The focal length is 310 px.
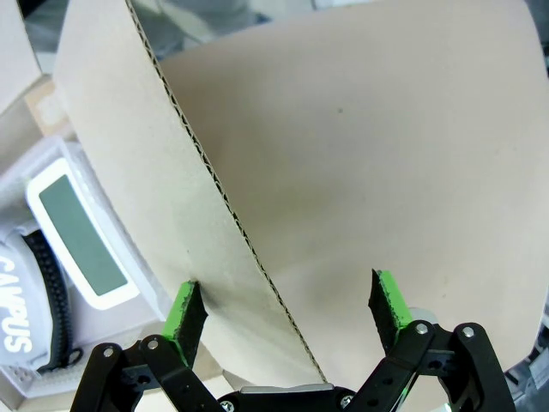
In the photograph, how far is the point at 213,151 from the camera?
0.274m

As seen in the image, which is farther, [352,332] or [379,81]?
[352,332]

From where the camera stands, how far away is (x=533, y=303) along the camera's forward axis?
0.363 meters

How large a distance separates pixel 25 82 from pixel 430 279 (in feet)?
1.378

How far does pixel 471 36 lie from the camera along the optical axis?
252mm

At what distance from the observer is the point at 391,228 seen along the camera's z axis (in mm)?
306

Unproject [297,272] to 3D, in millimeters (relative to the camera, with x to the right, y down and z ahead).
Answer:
(23, 61, 313)

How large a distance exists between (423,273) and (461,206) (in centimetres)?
8.8

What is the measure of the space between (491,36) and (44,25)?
19.23 inches

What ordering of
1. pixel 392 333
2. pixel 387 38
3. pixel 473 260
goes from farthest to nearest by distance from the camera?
pixel 473 260
pixel 387 38
pixel 392 333

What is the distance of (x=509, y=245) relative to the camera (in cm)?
32.6

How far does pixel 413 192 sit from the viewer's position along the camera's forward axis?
0.297 m

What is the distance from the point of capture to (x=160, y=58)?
0.806 ft

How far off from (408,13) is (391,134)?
0.419 ft

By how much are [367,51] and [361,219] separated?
162mm

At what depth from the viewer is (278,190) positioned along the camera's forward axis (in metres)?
0.288

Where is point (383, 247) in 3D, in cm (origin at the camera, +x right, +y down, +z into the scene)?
(11.3, 3.7, 31.2)

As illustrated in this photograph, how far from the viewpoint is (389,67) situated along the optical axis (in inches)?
10.25

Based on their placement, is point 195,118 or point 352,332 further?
point 352,332

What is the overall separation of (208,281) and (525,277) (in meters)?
0.451

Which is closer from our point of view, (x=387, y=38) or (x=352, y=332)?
(x=387, y=38)

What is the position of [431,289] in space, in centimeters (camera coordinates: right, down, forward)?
(18.6, 9.2, 33.3)

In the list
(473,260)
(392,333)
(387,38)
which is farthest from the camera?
(473,260)
